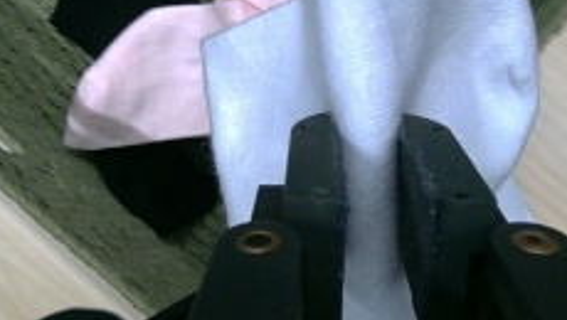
Is the spot at pixel 80,16 or is the spot at pixel 454,286 the farther one from the camera? the spot at pixel 80,16
Is the spot at pixel 38,153 or is the spot at pixel 18,16 the farther one from the camera? the spot at pixel 18,16
Is the spot at pixel 319,171 or is the spot at pixel 23,1 the farther one from the camera? the spot at pixel 23,1
Say the depth of the spot at pixel 528,215. ~32.2 cm
Estimate how far the spot at pixel 528,215 lies from the spot at pixel 18,16 in the physical scene. ~34.6 cm
